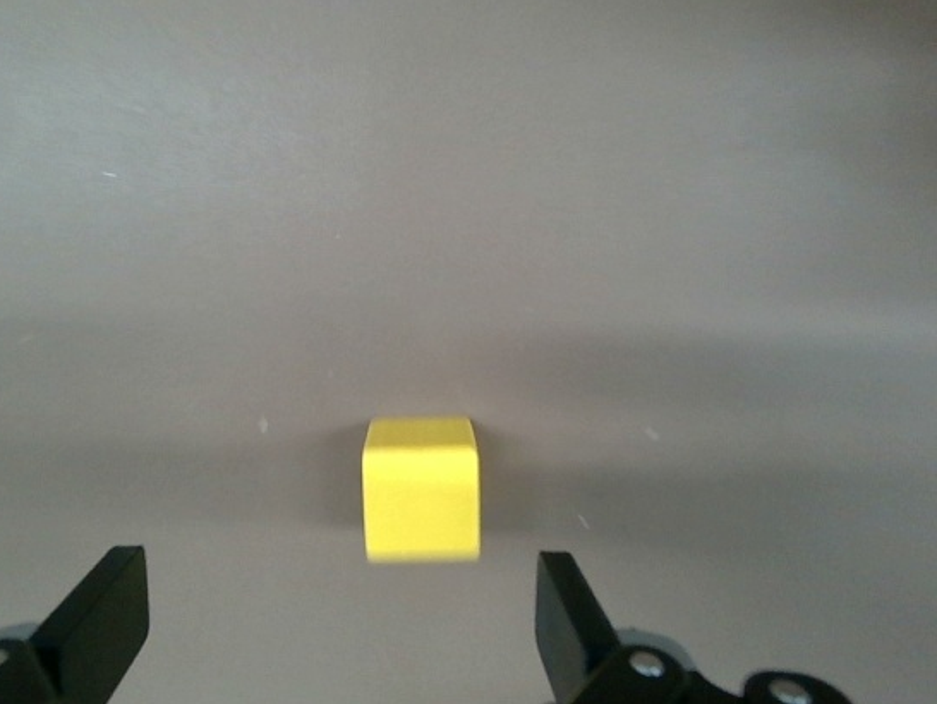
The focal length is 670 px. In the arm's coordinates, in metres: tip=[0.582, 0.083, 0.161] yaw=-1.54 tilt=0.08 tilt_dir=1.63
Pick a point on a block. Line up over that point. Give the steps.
Block: pixel (419, 461)
Where the gripper would land: (394, 404)
Gap right in the picture ≈ 0.015 m
Gap up in the picture ≈ -0.009 m
Picture right, in the arm's axes = (cos(yaw), sin(yaw)) = (cos(-1.54), sin(-1.54)) = (0.031, -1.000)
Picture up, in the arm's axes = (-sin(yaw), cos(yaw)) = (1.000, 0.031)
Move = gap right · picture right + gap up · picture up = 0.015 · (0.031, -1.000) + (-0.009) · (1.000, 0.031) = (-0.009, -0.015) m
Target = tip + move = (0.582, 0.083) + (-0.009, -0.015) = (0.573, 0.068) m
Distance to move = √((-0.009)² + (-0.015)²) = 0.017 m
Already lined up (within 0.02 m)? 0.017 < 0.02, so yes
